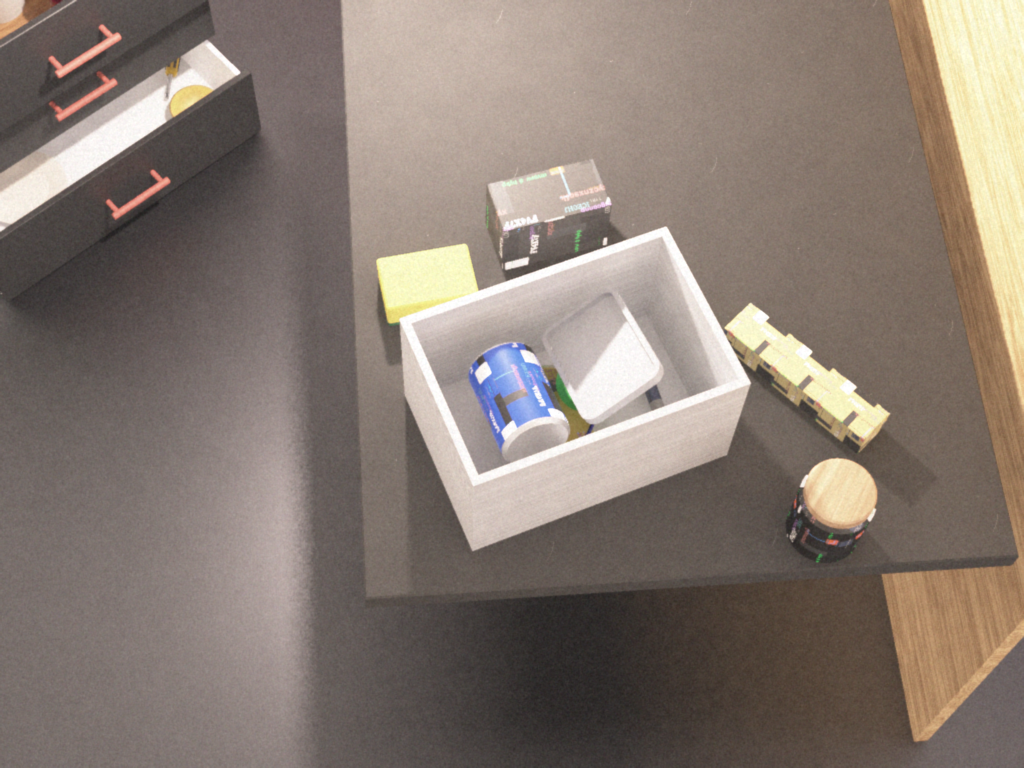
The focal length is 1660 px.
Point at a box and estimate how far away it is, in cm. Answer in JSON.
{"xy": [547, 214], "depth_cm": 185.5}
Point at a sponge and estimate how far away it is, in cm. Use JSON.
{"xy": [424, 280], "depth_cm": 186.1}
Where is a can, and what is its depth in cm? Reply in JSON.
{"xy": [517, 401], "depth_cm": 166.3}
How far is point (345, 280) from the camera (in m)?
2.734
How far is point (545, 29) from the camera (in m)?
2.081
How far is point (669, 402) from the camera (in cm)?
184.0
